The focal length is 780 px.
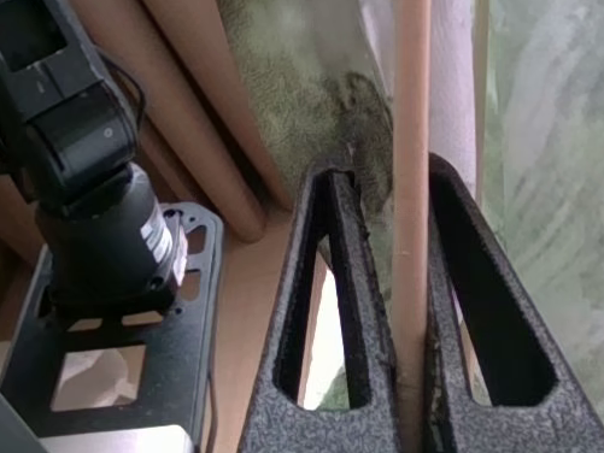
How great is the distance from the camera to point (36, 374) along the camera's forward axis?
0.564m

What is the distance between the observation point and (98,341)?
0.583 meters

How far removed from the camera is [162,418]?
51.4 centimetres

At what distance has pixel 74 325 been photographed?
1.981 ft

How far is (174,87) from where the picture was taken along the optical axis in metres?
1.404

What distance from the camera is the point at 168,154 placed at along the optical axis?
151.2 cm

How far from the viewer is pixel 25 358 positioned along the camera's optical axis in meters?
0.576

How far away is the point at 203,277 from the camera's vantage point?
618 millimetres

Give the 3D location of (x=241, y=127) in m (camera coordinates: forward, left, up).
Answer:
(1.506, 0.117, 0.195)

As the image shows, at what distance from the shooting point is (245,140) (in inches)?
60.31
